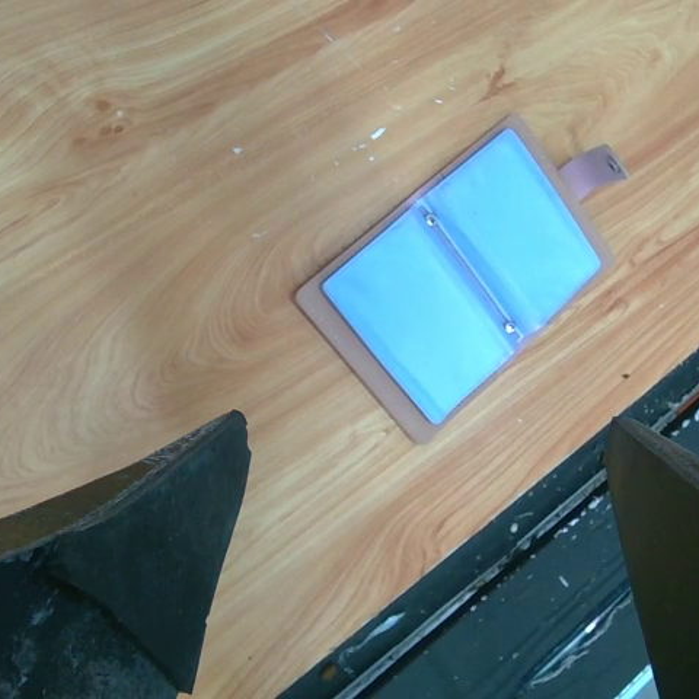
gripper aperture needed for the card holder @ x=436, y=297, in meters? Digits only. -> 0.100
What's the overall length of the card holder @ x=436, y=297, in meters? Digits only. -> 0.175
